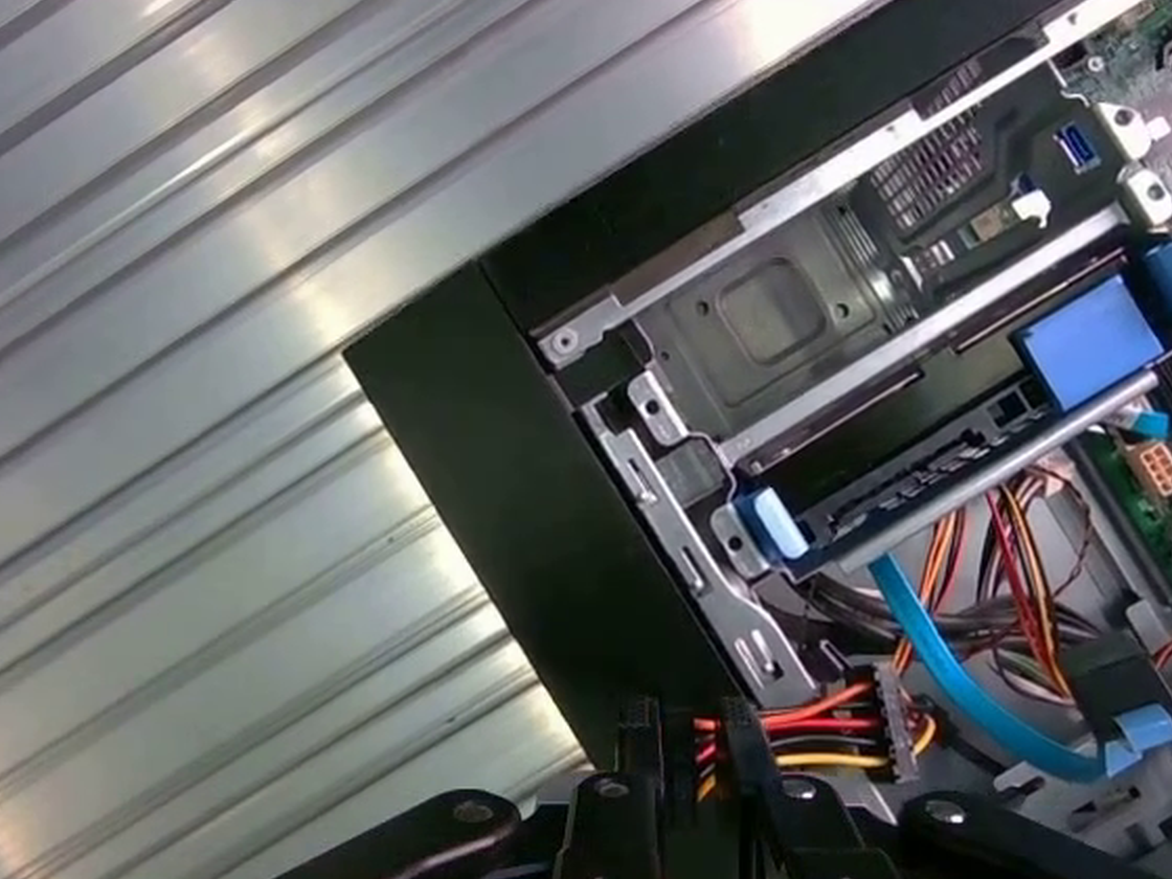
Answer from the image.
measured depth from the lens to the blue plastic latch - 186 mm.
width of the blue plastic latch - 27 mm.
